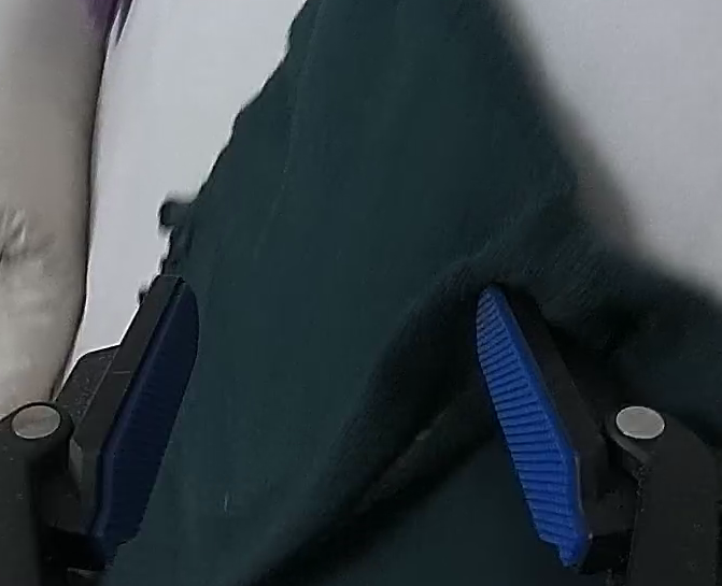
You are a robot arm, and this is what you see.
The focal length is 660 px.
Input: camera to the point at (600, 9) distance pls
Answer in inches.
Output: 5 in.
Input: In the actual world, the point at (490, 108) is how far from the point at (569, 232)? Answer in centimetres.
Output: 4 cm.
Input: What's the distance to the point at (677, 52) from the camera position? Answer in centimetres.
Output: 11 cm.
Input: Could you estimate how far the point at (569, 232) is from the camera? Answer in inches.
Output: 5 in.
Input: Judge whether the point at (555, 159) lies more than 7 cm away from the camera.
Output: Yes.
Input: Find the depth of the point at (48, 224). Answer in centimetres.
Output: 68 cm.
